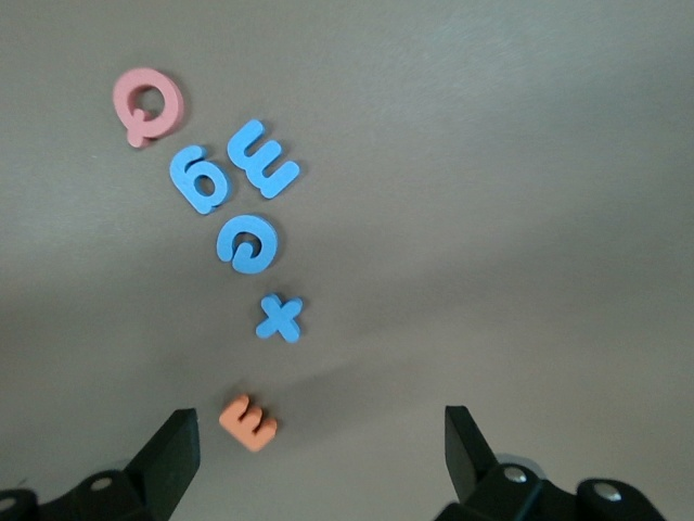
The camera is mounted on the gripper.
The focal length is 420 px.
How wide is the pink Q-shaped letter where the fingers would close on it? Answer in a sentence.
My estimate is 34 millimetres.
